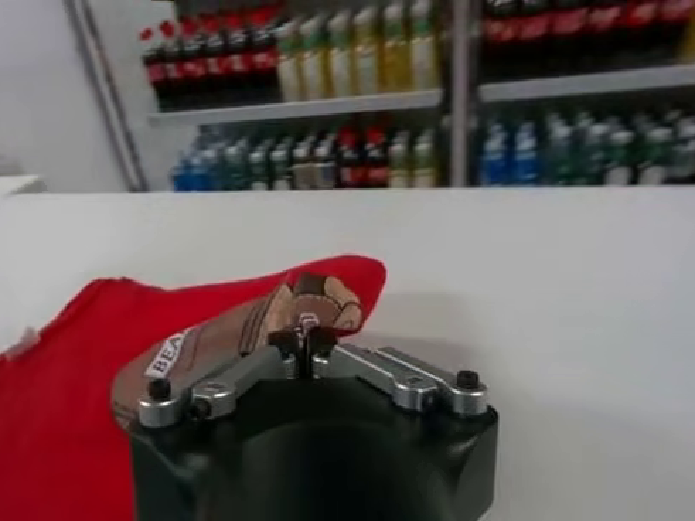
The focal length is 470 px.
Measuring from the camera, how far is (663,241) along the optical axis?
1.301ft

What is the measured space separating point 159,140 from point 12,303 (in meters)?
1.33

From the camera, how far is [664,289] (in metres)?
0.34

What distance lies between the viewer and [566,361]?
0.973 ft

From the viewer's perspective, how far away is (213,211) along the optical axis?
21.43 inches

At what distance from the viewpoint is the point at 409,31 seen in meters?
1.21

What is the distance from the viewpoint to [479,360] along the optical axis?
30.5 cm

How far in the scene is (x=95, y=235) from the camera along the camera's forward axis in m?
0.53

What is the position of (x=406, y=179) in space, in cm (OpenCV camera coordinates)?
(16.8, -23.4, 137.0)

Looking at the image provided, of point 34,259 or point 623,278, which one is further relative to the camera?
point 34,259

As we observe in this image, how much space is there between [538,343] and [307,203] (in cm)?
30.2

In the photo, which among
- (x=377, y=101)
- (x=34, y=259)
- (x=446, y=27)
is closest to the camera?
(x=34, y=259)

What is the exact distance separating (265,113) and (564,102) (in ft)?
2.81

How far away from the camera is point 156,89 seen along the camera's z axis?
1.41m

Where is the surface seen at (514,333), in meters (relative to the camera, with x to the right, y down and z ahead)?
(0.111, 0.049, 0.322)

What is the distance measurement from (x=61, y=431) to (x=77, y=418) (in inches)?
0.46

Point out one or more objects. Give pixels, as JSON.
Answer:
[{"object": "fabric", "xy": [307, 302]}]

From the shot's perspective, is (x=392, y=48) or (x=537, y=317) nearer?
(x=537, y=317)
